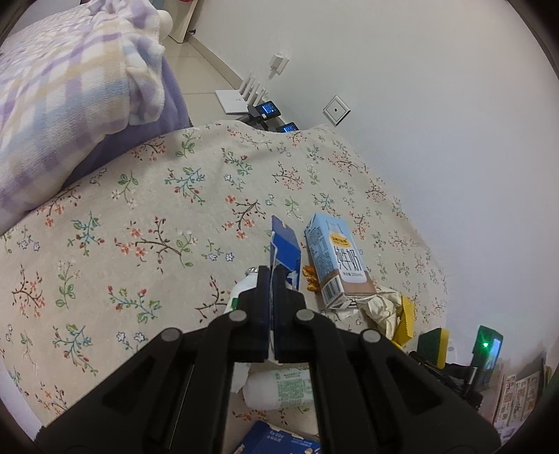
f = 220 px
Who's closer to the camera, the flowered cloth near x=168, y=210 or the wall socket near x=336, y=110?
the flowered cloth

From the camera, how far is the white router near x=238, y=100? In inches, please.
37.5 inches

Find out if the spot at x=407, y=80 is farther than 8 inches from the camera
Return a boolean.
true

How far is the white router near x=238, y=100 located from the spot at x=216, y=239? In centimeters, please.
97.0 centimeters

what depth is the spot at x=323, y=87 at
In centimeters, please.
70.1 centimeters

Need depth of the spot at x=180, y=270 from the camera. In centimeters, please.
18.5 centimeters

